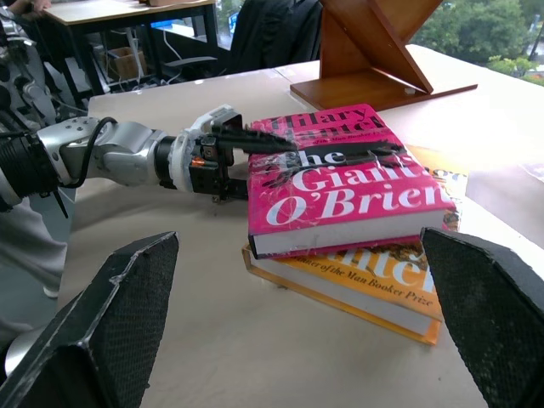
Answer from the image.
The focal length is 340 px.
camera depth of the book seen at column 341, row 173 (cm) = 28.2
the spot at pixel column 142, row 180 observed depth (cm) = 34.2
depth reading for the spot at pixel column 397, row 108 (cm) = 52.6
